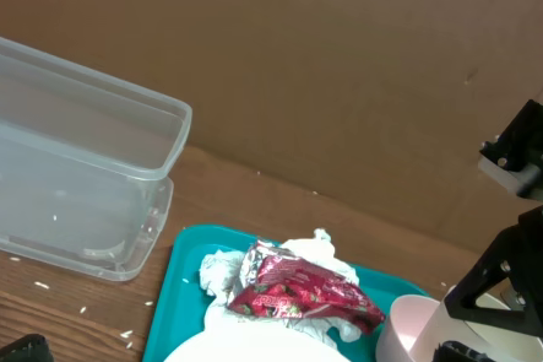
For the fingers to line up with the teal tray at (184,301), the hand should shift 5.0 centimetres to the left.
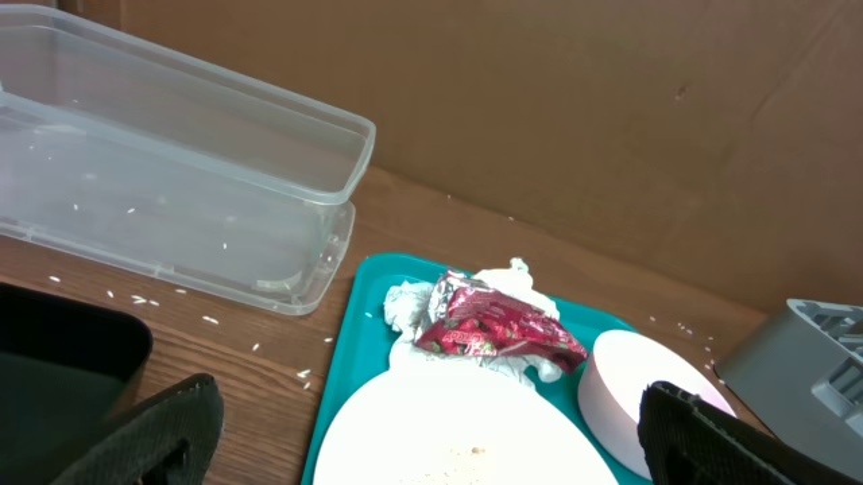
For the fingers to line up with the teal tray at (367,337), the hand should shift 5.0 centimetres to the left.
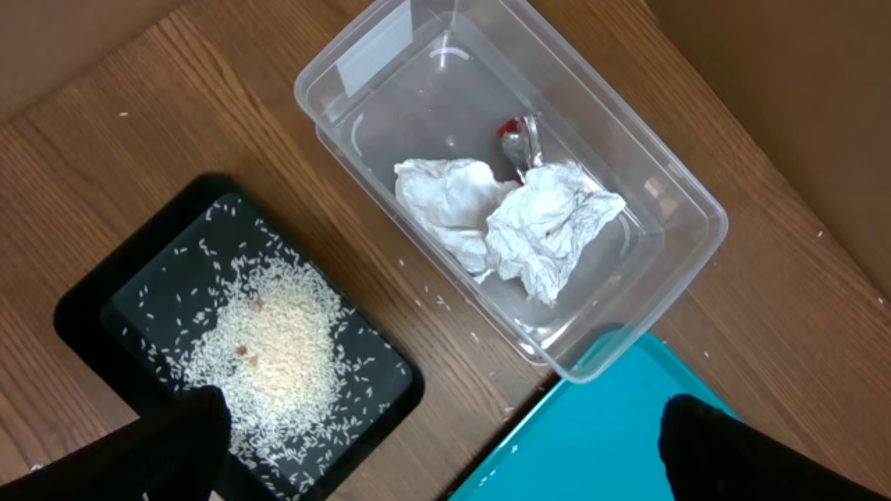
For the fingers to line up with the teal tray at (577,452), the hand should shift 12.4 centimetres to the right.
